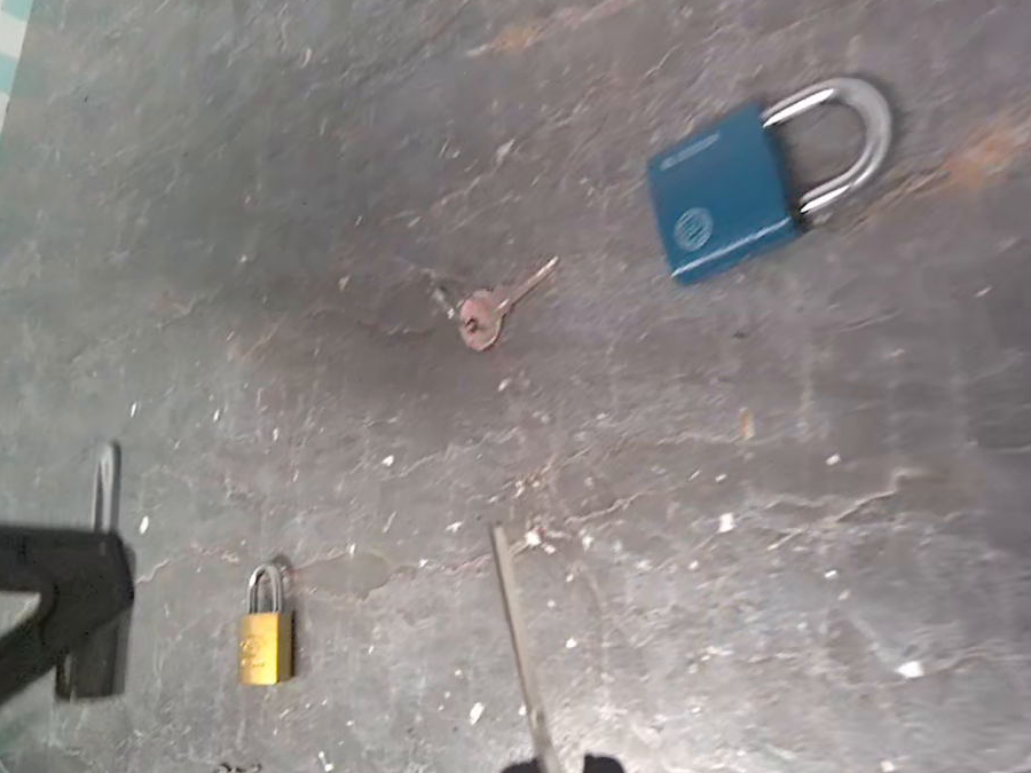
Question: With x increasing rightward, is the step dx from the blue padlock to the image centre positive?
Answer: no

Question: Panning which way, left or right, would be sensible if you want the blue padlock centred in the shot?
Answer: right

